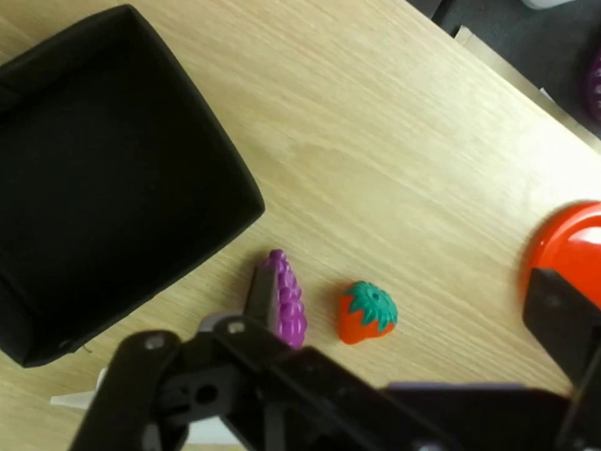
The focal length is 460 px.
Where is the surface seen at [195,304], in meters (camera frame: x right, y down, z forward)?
(-0.076, 0.058, 0.339)

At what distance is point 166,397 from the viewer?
97mm

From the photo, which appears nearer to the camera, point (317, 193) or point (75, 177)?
point (75, 177)

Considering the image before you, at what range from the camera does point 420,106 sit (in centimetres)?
35.1

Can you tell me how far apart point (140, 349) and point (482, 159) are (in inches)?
13.15

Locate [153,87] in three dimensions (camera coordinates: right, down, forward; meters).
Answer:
(-0.096, -0.090, 0.305)

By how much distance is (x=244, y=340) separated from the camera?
4.34 inches

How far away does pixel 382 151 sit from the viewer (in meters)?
0.35

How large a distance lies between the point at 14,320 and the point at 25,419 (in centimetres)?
9.1

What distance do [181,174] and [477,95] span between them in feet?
0.77

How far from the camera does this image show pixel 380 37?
0.33 meters

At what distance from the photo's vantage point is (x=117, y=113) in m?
0.30

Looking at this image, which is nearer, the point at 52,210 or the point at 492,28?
the point at 52,210

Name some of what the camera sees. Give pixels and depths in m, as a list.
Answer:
- red plate (598, 257): 0.411 m
- black box (62, 176): 0.303 m
- grape (293, 314): 0.317 m

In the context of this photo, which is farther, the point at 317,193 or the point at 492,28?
the point at 492,28

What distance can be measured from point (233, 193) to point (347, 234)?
98mm

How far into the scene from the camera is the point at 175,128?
1.024ft

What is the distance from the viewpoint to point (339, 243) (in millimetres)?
356
